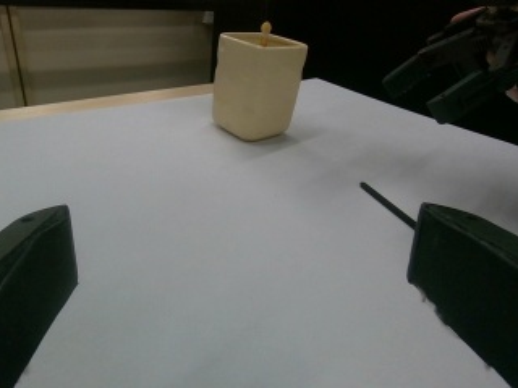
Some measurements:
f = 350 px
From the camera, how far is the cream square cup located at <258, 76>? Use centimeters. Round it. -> approximately 37 cm
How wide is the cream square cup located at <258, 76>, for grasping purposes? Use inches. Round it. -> approximately 4 in
